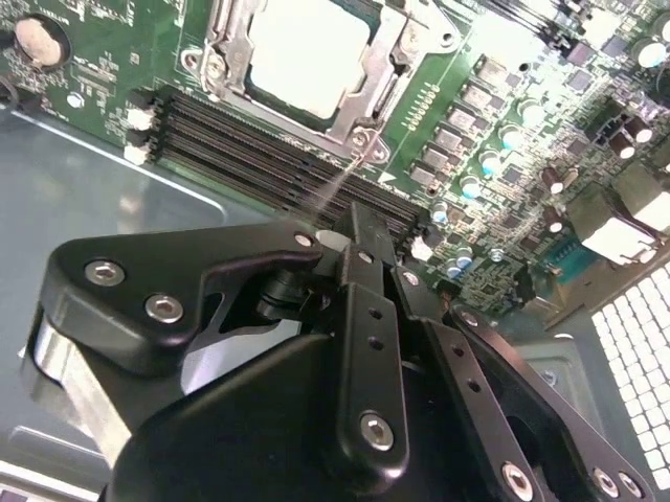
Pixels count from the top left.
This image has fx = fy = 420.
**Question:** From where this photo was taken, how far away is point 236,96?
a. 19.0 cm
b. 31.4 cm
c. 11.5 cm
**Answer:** a

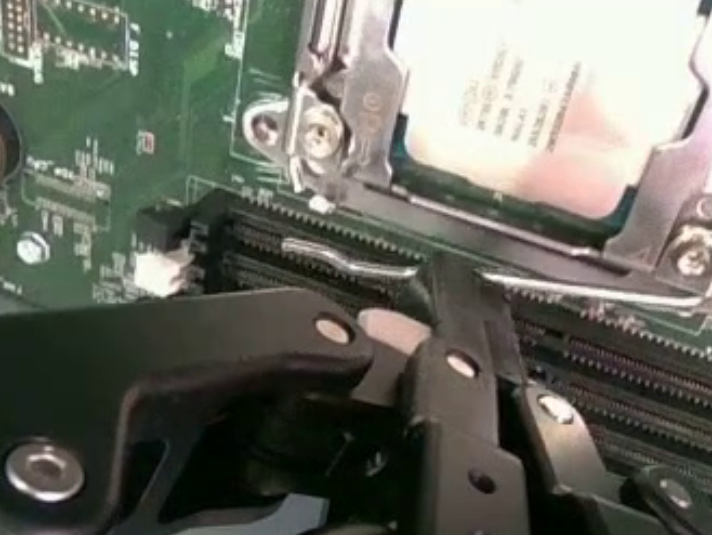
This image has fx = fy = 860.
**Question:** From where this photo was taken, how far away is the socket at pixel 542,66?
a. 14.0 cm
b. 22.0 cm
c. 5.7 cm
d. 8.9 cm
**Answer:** a

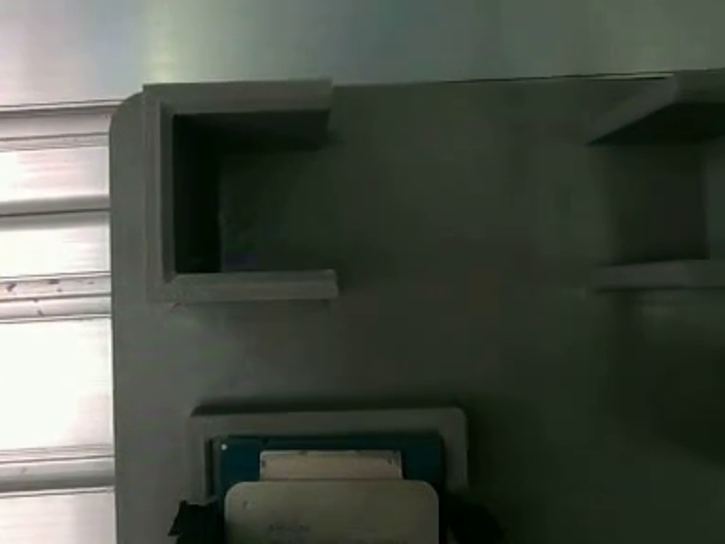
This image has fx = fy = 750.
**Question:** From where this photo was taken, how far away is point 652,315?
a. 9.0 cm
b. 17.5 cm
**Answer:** b

